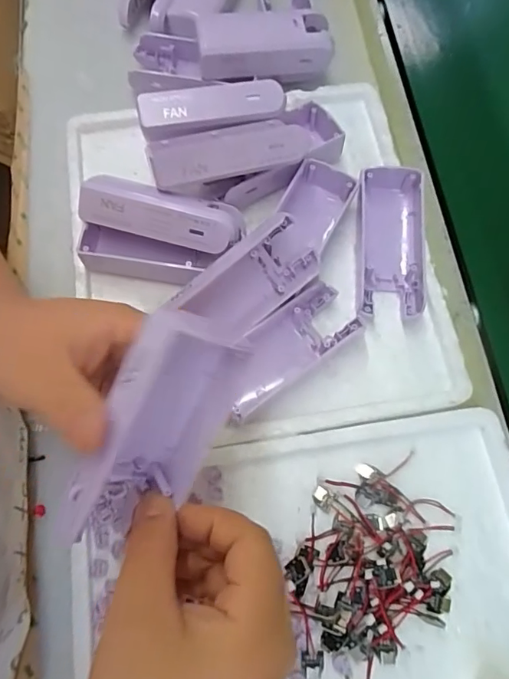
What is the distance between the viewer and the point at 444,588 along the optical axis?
0.285 metres

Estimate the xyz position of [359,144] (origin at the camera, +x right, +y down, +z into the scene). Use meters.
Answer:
(0.085, -0.158, 0.398)

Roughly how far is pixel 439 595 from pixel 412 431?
0.310ft

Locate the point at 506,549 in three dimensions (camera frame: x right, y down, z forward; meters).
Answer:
(0.151, 0.126, 0.295)

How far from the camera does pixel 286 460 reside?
312 mm

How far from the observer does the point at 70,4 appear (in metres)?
0.468

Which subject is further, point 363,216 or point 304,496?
point 363,216

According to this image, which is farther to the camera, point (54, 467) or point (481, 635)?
point (54, 467)

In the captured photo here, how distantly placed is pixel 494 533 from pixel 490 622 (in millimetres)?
49

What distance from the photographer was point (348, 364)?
1.106 feet

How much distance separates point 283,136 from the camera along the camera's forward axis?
327 millimetres

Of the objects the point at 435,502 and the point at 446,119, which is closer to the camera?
the point at 435,502

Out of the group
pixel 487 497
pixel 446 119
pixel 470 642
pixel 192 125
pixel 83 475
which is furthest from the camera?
pixel 446 119

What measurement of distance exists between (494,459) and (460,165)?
292 millimetres

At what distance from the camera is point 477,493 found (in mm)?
308

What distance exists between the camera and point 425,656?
278 millimetres

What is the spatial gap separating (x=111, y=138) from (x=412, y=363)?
29.6 centimetres

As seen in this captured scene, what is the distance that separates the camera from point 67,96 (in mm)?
444

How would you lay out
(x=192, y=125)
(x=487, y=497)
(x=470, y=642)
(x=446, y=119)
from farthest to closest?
(x=446, y=119) > (x=192, y=125) > (x=487, y=497) > (x=470, y=642)

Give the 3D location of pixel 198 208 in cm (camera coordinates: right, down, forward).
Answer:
(-3.7, -8.5, 32.1)

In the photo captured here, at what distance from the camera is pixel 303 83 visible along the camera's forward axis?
41.2 centimetres

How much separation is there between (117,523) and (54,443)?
0.074 m

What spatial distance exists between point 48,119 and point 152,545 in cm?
43.5
